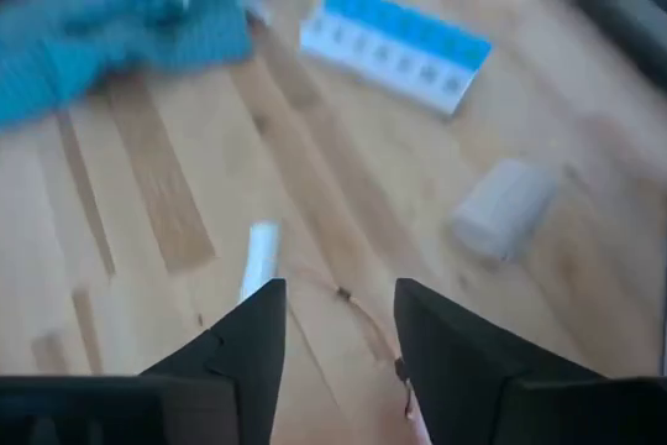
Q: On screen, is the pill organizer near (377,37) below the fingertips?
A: no
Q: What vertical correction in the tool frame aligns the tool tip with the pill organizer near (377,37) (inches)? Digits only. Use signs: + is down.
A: -3.7
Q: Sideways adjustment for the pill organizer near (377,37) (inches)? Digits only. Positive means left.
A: -2.7
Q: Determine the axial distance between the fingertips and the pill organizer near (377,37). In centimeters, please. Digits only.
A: 37.0
